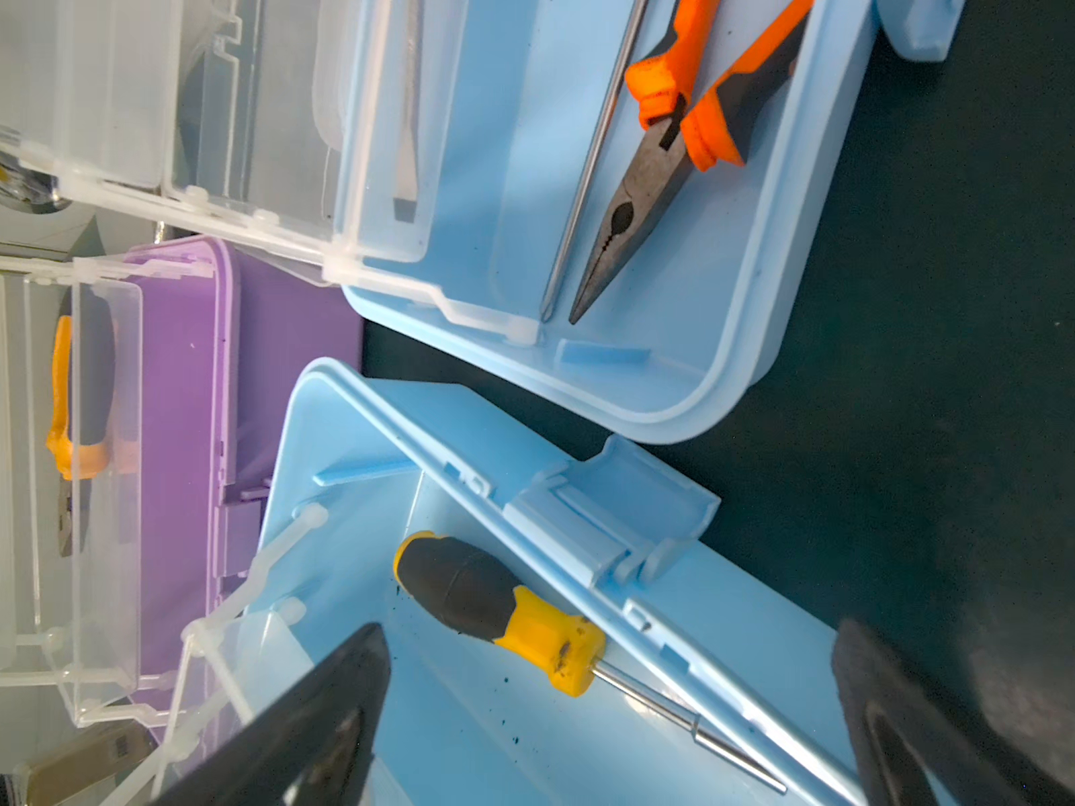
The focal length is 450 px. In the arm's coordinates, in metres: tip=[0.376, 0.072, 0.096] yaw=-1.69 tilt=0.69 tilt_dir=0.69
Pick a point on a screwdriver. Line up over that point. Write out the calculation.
Screwdriver: at (450, 575)
Spot straight below the gripper: (664, 592)
Error right in the picture ≈ -0.105 m
Error up in the picture ≈ -0.021 m, after correcting for the viewing angle (in raw pixels, the point is above the landing spot)
Picture right, in the arm's axes = (cos(yaw), sin(yaw)) = (cos(-1.69), sin(-1.69)) = (-0.119, -0.993)
Picture up, in the arm's axes = (-sin(yaw), cos(yaw)) = (0.993, -0.119)
Move = error right × picture right + error up × picture up = -0.105 × (-0.119, -0.993) + (-0.021) × (0.993, -0.119) = (-0.008, 0.107) m
Target = tip + move = (0.376, 0.072) + (-0.008, 0.107) = (0.368, 0.179) m
Distance to move = √((-0.008)² + 0.107²) = 0.107 m
Lined up before the move (within 0.02 m)? 0.107 ≥ 0.02, so no
